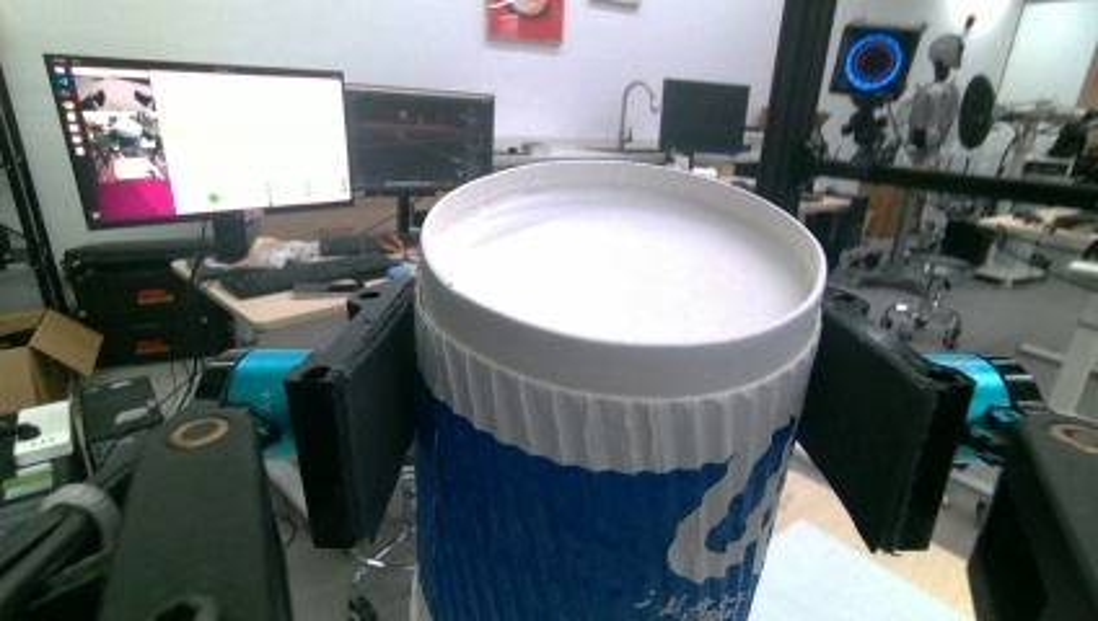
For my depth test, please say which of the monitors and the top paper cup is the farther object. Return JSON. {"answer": "monitors"}
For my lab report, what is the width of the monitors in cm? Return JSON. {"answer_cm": 35.4}
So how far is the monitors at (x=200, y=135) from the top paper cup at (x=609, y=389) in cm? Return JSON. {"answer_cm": 156.9}
